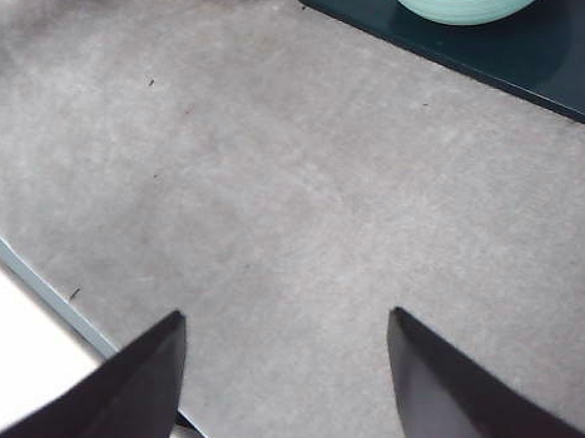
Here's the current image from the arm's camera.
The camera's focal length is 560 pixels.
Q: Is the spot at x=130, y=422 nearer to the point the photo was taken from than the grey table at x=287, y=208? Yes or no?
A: Yes.
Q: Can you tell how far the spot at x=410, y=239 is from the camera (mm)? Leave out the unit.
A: 312
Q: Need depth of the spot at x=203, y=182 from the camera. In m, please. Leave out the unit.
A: 0.363
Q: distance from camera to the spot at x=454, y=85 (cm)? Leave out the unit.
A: 33.7
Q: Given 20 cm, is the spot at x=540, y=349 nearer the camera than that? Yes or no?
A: No.
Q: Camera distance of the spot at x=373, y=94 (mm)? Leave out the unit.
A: 350
